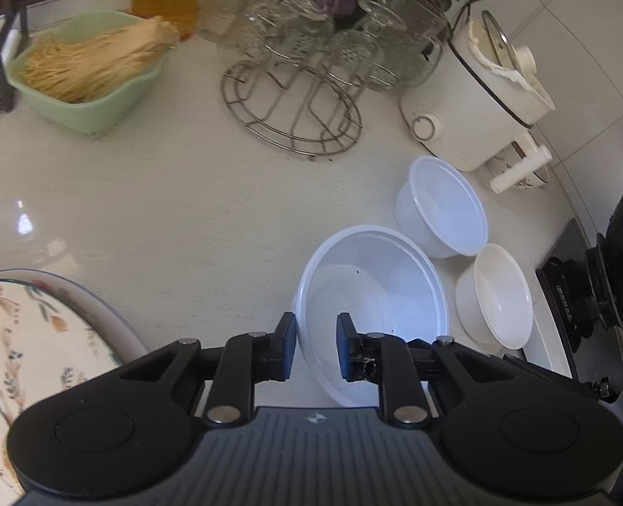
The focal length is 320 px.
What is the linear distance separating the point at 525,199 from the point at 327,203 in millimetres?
470

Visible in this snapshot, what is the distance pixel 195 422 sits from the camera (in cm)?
5.8

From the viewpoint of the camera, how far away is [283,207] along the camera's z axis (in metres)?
0.270

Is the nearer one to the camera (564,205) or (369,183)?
(369,183)

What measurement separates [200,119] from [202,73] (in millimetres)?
76

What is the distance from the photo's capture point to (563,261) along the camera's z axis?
49.1 cm

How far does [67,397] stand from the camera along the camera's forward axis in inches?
2.09

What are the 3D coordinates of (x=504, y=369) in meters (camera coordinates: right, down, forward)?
(0.054, 0.033, 0.073)

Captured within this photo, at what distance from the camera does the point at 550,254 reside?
470mm

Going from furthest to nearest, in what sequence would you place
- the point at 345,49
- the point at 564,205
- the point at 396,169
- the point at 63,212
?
1. the point at 564,205
2. the point at 396,169
3. the point at 345,49
4. the point at 63,212

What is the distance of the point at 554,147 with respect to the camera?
0.708 meters

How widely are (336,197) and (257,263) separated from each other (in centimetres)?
10.8

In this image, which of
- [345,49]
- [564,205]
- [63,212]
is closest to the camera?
[63,212]

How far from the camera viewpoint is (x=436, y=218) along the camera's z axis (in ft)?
1.166

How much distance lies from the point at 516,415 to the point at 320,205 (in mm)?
251

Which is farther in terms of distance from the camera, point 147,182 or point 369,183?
point 369,183

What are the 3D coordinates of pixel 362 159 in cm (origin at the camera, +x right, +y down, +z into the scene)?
(5.6, -10.3, 33.9)

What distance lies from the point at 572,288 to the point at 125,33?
2.505ft

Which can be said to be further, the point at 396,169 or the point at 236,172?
the point at 396,169

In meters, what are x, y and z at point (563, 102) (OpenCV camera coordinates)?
(0.736, -0.439, 0.630)

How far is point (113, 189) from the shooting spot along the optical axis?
8.27 inches

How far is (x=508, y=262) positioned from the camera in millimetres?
320

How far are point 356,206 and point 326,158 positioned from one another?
60mm
